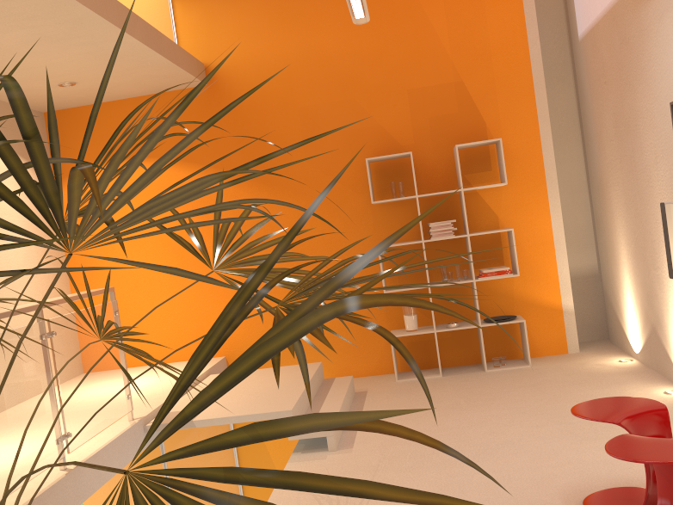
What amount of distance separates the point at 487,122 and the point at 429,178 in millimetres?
726

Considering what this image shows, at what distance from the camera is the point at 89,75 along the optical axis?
6.21m

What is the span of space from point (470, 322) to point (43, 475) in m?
3.72

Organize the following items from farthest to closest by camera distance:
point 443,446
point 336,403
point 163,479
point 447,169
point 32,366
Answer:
point 447,169
point 336,403
point 32,366
point 163,479
point 443,446

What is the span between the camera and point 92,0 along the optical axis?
4658 millimetres

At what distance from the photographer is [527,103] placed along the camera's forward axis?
6958 millimetres

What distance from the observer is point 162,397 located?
5684mm

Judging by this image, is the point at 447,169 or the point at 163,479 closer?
the point at 163,479

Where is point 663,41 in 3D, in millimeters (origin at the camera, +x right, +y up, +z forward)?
(2031, 1312, 4818)

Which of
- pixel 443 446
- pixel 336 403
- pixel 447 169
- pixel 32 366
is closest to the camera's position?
pixel 443 446

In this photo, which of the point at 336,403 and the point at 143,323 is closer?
the point at 336,403

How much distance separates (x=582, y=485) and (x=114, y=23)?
395 centimetres

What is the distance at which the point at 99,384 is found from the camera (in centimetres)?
456

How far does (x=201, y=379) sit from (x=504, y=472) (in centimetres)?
313

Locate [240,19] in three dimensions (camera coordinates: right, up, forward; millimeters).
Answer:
(-905, 2196, 7179)

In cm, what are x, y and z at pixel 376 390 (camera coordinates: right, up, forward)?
(34, -119, 658)

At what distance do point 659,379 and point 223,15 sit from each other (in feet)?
16.2

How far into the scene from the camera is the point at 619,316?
22.3ft

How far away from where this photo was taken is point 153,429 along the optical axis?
3.81ft

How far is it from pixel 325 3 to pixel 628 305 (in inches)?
150

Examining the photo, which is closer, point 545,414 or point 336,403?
point 545,414

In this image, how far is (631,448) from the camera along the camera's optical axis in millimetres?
2916

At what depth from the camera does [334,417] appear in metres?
0.94
